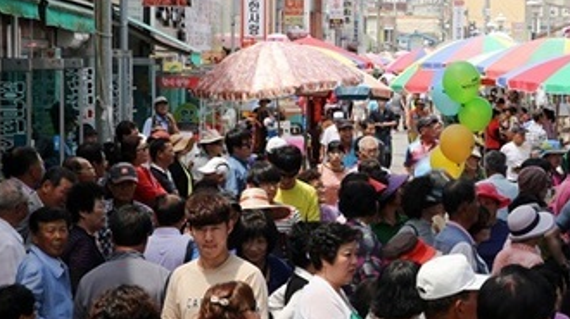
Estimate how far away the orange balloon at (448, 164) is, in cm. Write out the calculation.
Edge pixels: (429, 154), (461, 174)
Actual span ≈ 36.1 cm
Span in the image = √((461 − 429)² + (174 − 154)²) = 38 px
Focal length ≈ 1440 px
Distance = focal length × actual span / span in the image = 1440 × 36.1 / 38 = 1368.0 cm
